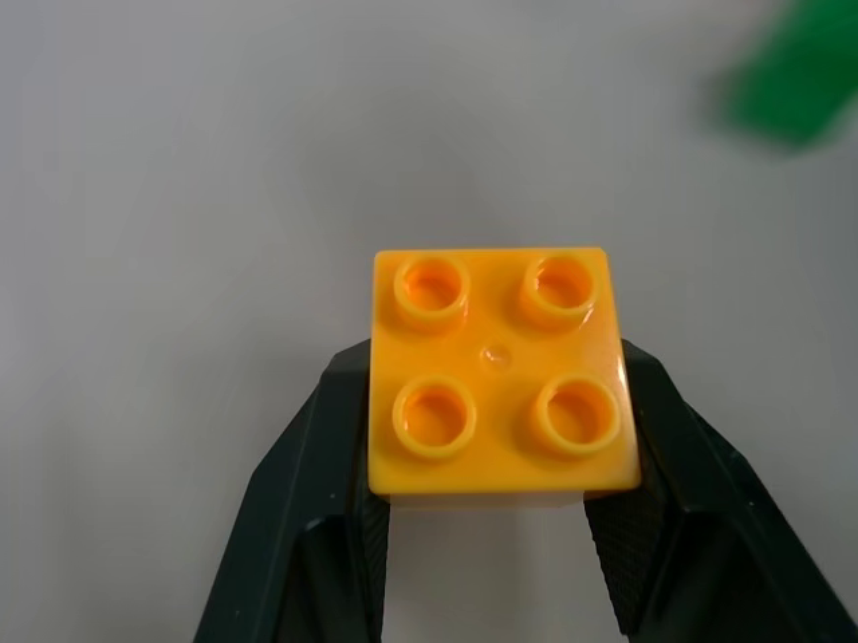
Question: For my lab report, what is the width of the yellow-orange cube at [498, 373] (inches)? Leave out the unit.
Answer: 1.3

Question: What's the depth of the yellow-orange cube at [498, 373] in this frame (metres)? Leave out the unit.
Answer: 0.071

